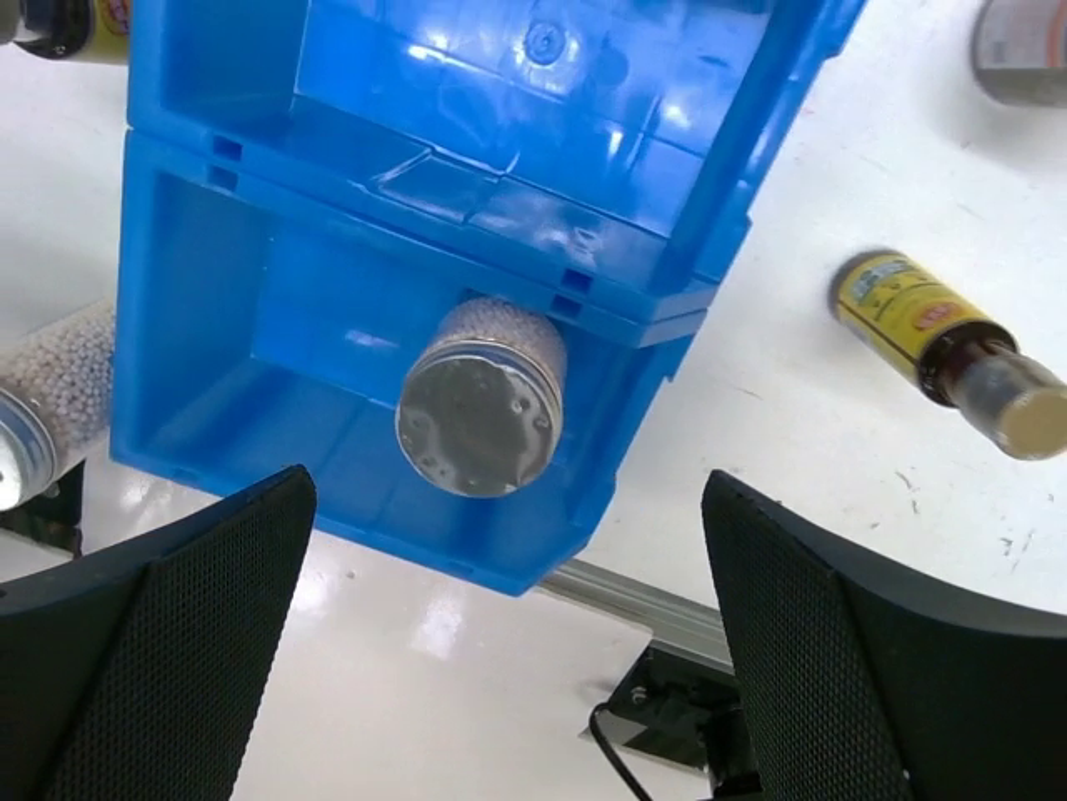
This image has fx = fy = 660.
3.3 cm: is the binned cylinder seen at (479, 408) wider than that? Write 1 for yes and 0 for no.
1
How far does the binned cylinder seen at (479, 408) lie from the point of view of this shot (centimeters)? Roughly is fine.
Roughly 22 cm from the viewpoint.
